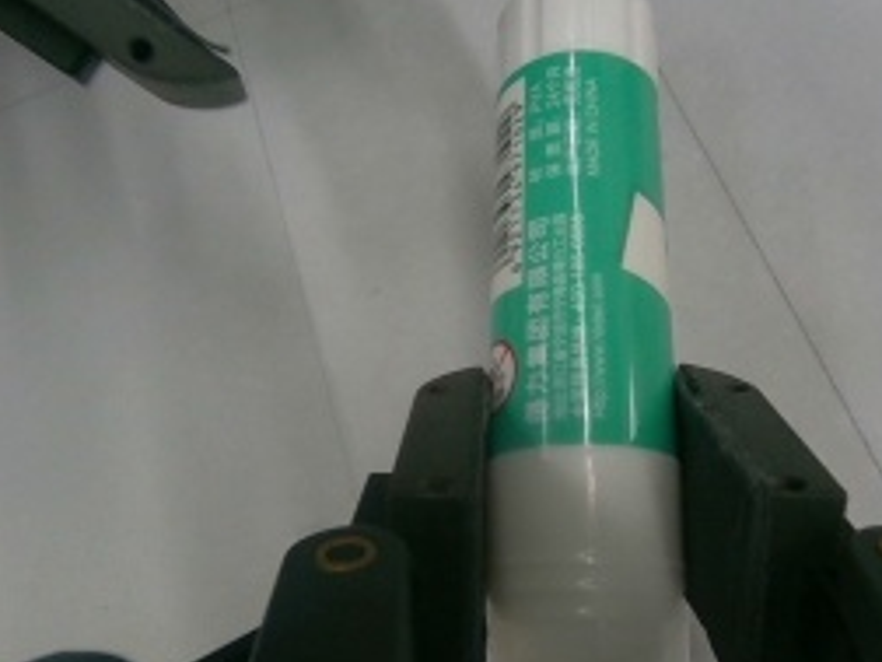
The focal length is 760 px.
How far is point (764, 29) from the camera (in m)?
0.168
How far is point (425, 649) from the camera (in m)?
0.071
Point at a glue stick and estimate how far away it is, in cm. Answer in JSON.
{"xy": [589, 618], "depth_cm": 7.3}
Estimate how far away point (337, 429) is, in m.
0.155
